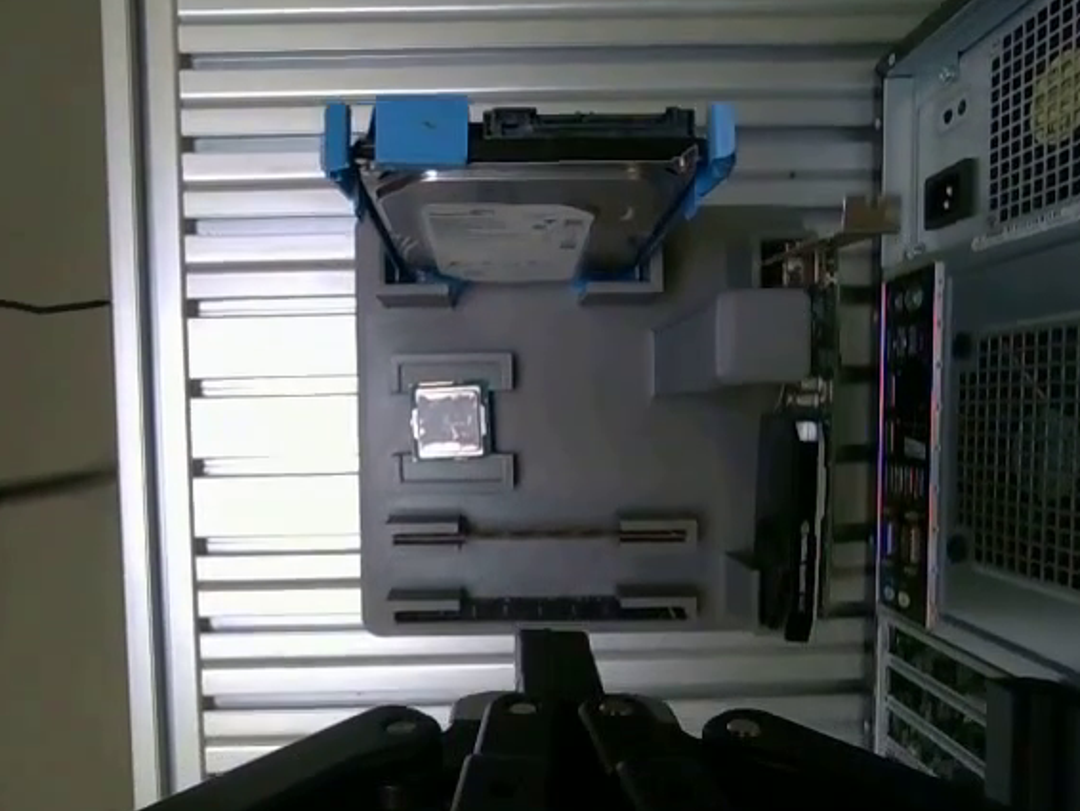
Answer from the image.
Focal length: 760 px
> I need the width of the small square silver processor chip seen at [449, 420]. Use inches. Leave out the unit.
1.4
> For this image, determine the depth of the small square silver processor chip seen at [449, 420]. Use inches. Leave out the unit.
13.9
